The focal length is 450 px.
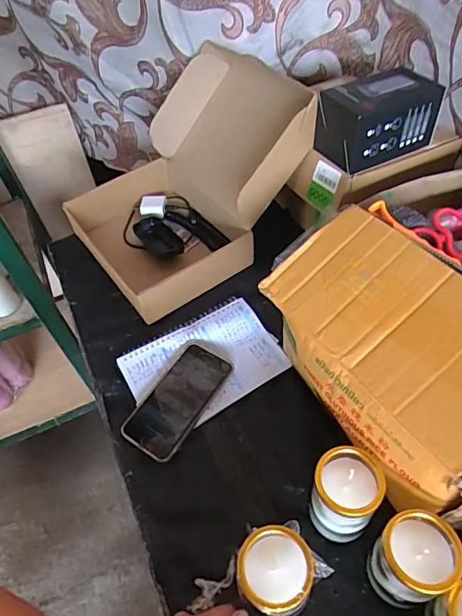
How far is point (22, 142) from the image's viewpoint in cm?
111.7

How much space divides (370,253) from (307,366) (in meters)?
0.14

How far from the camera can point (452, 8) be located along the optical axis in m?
0.62

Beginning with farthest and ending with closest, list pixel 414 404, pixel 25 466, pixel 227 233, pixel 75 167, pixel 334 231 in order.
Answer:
pixel 25 466 → pixel 75 167 → pixel 227 233 → pixel 334 231 → pixel 414 404

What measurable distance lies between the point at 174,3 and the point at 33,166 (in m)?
0.62

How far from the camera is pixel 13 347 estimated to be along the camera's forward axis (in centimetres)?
129.9

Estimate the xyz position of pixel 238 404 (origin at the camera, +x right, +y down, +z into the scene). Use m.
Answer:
(0.010, 0.128, 0.602)

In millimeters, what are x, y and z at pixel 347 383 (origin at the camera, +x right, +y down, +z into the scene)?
(116, 75, 451)

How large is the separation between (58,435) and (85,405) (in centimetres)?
23.3

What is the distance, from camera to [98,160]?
1226 mm

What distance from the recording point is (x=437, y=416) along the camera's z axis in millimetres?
398

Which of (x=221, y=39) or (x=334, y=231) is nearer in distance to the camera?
(x=334, y=231)

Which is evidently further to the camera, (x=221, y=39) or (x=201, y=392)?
(x=221, y=39)

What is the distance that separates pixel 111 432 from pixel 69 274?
333mm

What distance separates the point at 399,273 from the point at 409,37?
1.534ft

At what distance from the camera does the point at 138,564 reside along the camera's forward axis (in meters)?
1.18

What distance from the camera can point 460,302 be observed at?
0.43 meters

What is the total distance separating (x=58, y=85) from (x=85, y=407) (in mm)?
818

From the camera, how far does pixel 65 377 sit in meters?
1.30

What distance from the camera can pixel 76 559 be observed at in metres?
1.20

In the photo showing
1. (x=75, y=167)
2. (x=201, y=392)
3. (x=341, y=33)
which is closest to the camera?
(x=201, y=392)

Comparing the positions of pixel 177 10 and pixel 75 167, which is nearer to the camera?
pixel 177 10

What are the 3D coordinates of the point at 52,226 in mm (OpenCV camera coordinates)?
(-509, -233, 1291)
